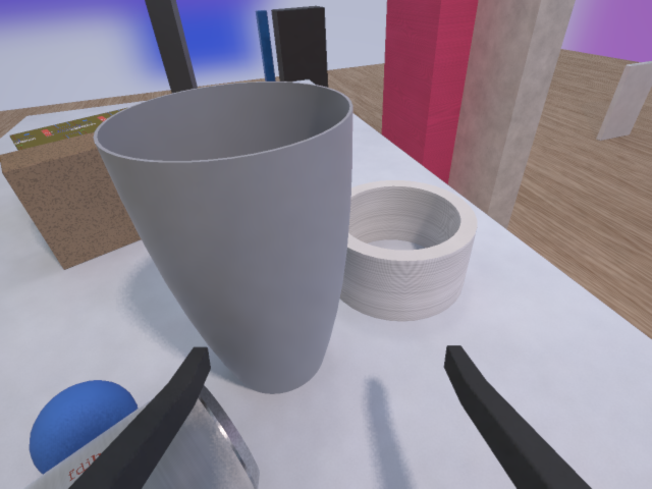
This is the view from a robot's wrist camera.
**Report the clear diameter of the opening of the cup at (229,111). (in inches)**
3.3

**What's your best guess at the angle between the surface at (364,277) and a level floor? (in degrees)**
90

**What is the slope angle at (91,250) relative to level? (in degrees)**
90

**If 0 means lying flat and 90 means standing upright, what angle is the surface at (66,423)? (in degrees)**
23

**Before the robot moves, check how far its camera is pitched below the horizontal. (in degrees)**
37

